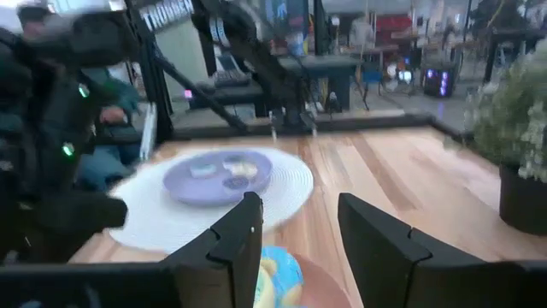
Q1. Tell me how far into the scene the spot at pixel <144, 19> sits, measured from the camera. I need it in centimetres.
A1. Approximately 34.1 cm.

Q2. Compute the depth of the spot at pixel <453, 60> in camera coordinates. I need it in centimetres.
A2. That's 340.3 cm.

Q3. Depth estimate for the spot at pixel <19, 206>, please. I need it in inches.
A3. It's about 8.8 in away.

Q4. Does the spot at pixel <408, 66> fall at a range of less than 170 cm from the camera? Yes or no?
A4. no

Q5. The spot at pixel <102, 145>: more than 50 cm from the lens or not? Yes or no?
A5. yes

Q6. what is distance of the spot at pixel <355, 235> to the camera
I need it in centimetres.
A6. 8.9 cm from the camera.

